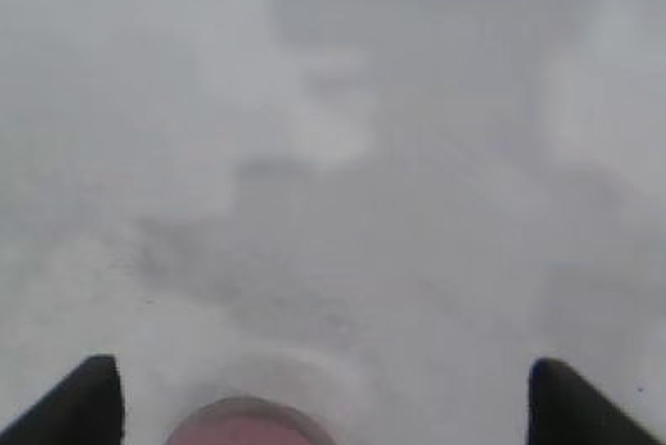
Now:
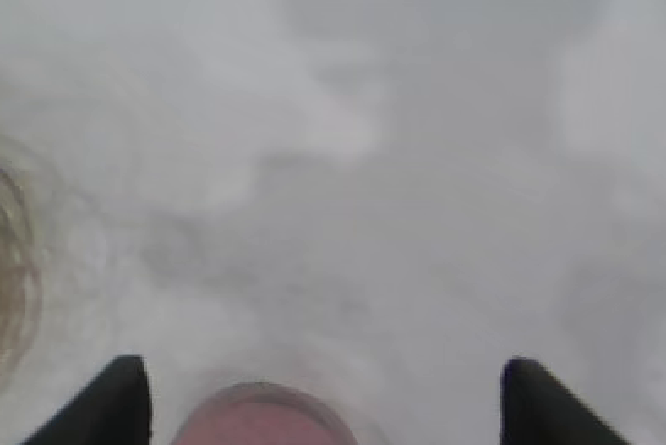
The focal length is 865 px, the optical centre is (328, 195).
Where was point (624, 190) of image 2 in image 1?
[612, 198]
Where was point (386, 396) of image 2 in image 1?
[372, 408]
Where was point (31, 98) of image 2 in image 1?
[10, 106]
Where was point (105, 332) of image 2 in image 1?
[86, 345]
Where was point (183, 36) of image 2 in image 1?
[165, 43]
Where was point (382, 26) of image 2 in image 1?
[368, 33]
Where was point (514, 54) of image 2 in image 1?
[501, 62]
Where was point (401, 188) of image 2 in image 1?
[387, 197]
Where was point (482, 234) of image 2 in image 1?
[469, 243]
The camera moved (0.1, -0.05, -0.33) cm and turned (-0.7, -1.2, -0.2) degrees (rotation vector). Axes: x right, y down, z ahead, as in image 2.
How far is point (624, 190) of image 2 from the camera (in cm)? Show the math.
In image 1: (612, 198)
Lens distortion: small
Without the rotation = (612, 198) rotated by (0.7, 1.2, 0.2) degrees = (632, 188)
Disparity in x = 632 − 624 = 8 px, too small to triangulate
Depth ≈ 23.4 cm
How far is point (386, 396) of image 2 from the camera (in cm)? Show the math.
In image 1: (372, 408)
Lens distortion: small
Without the rotation = (372, 408) rotated by (0.7, 1.2, 0.2) degrees = (389, 397)
Disparity in x = 389 − 386 = 3 px, too small to triangulate
Depth ≈ 24.7 cm
